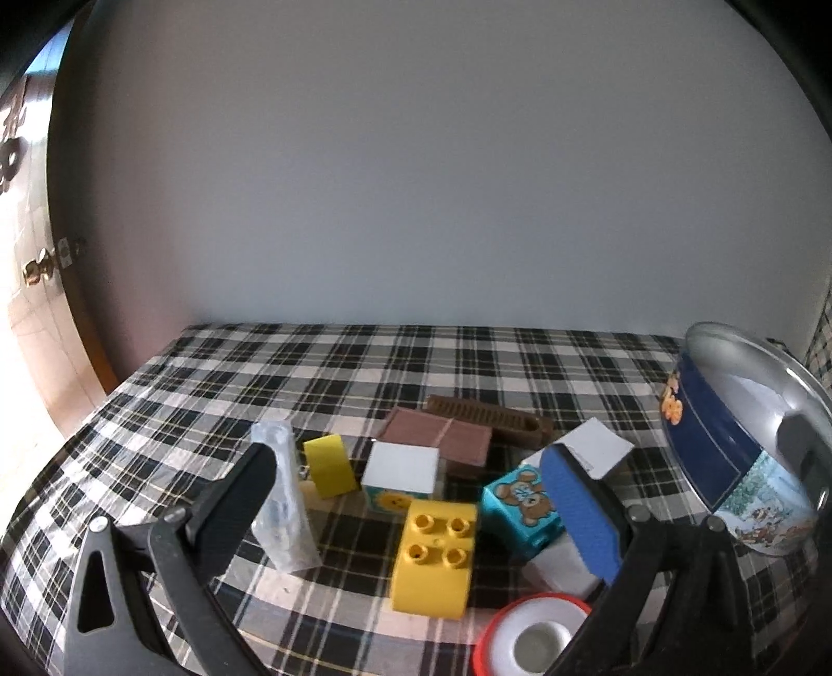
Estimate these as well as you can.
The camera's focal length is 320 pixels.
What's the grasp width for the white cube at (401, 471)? Maybe 4.0 cm.
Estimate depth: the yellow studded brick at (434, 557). Roughly 11.6 cm.
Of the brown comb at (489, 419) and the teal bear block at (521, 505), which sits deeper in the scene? The brown comb is the farther one.
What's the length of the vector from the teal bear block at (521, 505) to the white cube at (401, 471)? About 6.7 cm.
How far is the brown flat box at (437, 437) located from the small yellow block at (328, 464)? The distance is about 7.3 cm.
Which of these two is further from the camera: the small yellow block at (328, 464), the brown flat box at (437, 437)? My answer is the brown flat box.
